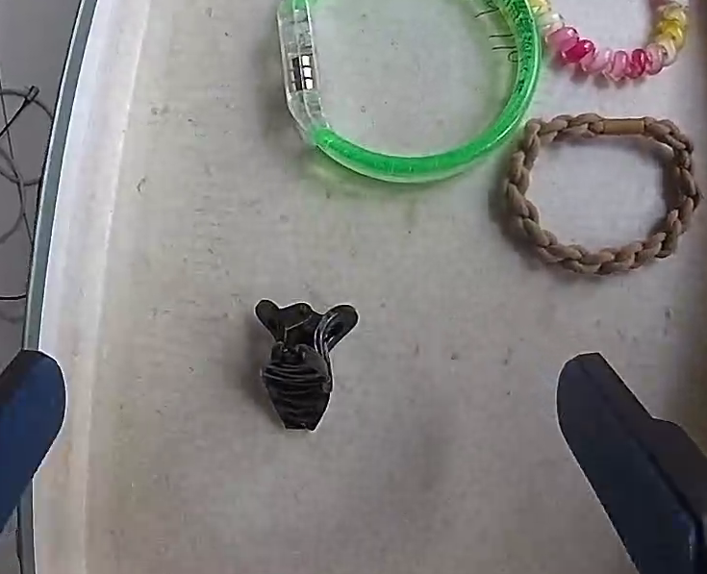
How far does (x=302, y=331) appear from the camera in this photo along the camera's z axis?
16.2cm

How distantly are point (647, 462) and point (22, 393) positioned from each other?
0.10 metres

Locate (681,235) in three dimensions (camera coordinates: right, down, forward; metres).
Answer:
(0.097, -0.012, 0.157)

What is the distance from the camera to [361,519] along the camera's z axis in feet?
0.55

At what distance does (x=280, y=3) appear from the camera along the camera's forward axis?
158 mm

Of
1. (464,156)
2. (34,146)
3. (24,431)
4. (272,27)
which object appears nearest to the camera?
(24,431)

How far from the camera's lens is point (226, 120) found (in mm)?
174

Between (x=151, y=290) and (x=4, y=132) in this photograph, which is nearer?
(x=151, y=290)

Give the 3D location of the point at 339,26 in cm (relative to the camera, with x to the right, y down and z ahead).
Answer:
(-0.4, -7.9, 16.9)

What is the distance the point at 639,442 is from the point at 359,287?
9.9 centimetres

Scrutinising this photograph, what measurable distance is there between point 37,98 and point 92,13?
782mm

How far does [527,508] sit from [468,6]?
0.15 metres

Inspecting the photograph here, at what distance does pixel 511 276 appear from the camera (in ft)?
0.54

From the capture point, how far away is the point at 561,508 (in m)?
0.16

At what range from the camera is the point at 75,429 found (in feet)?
0.56

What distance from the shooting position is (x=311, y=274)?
0.557 ft

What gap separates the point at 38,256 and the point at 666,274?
0.18 metres

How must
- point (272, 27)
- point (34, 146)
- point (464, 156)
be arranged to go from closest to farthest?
point (464, 156)
point (272, 27)
point (34, 146)

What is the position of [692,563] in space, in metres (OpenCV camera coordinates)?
(0.045, 0.039, 0.064)

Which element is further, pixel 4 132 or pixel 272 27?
pixel 4 132

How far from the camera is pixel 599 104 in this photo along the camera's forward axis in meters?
0.16

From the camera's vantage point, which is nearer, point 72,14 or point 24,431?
point 24,431

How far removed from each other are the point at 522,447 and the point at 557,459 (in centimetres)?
1.2
